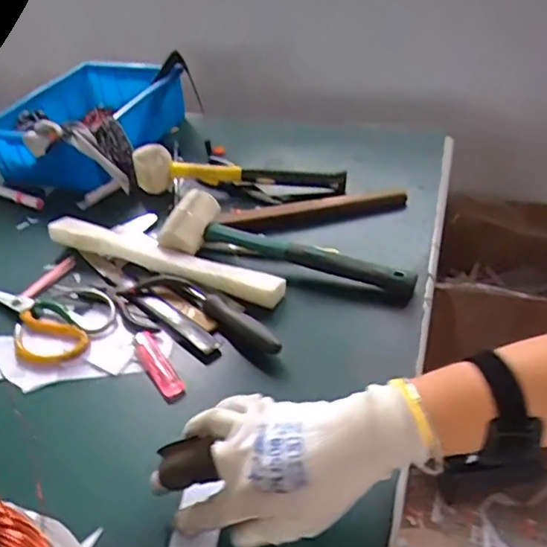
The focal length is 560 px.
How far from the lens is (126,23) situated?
150.4cm

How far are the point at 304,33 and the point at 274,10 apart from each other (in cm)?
9.6

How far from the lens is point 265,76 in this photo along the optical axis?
1346mm

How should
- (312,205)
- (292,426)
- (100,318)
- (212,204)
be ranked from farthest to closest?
(312,205), (212,204), (100,318), (292,426)

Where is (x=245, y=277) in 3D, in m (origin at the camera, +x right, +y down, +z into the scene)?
(-0.029, 0.005, 0.578)

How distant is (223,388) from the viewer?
500mm

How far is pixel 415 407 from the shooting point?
1.149ft

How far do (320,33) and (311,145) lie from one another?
281 mm

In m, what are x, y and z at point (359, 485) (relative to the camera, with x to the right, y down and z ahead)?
(0.054, 0.133, 0.348)

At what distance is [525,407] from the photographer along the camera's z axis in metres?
0.356

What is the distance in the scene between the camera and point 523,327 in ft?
3.560

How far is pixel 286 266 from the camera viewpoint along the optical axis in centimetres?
61.2

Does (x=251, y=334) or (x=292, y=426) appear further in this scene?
(x=251, y=334)

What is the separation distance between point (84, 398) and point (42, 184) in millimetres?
439

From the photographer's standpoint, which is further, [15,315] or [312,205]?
[312,205]

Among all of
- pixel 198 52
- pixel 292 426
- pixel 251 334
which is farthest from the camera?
pixel 198 52

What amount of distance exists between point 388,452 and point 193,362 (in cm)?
23.0

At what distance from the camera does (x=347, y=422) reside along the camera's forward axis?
0.342 metres

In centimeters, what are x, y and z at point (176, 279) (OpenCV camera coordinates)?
(-10.6, 0.7, 60.7)

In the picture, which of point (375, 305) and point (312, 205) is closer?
point (375, 305)

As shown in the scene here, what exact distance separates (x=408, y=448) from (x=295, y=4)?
993 mm

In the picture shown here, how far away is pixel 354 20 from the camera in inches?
37.62

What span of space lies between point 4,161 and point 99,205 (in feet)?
0.554
